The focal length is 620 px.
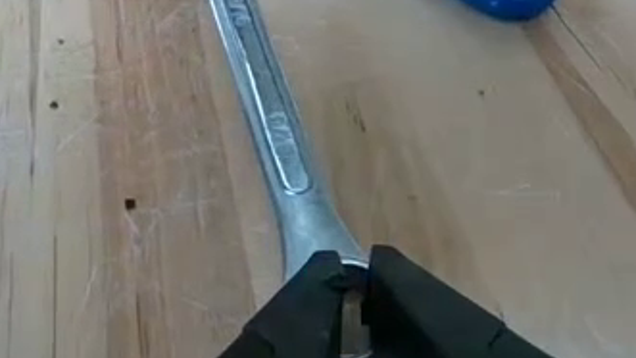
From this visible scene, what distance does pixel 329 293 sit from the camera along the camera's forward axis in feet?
0.287

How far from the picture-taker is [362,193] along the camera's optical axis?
13.9 centimetres

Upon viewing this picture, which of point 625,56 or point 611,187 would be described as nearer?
point 611,187

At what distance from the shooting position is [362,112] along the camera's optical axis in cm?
15.2

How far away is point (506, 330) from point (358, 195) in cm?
6.6

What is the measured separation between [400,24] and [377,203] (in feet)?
0.192

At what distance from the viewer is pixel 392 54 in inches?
6.43

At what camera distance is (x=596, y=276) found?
12.6 cm

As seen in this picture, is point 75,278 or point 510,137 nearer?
point 75,278

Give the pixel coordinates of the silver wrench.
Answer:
[264, 108]

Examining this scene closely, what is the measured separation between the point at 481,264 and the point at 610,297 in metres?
0.025

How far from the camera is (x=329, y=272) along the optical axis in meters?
0.095

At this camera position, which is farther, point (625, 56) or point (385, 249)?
point (625, 56)

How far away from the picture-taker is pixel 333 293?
0.289 ft

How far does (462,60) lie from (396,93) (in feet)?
0.067

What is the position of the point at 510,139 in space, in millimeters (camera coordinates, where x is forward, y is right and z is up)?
(145, 44, 9)

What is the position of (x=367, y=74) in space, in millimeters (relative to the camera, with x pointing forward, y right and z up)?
(160, 13, 27)

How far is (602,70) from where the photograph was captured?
0.156 metres
